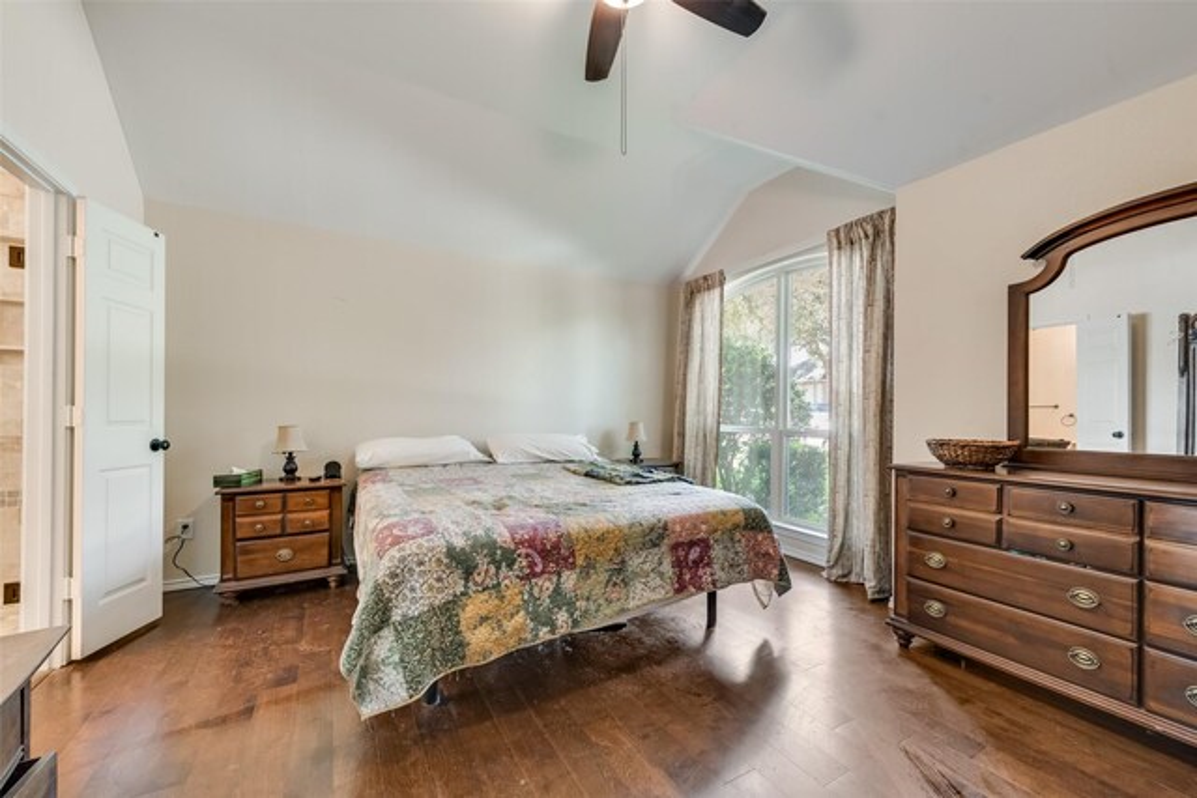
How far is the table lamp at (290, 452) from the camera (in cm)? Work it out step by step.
Edges: (291, 424), (291, 481)
Actual span ~ 36.7 cm
Span in pixels = 481 - 424 = 57 px
Focal length ~ 480 px
Distance from the camera = focal length * actual span / span in pixels = 480 * 36.7 / 57 = 309.1 cm
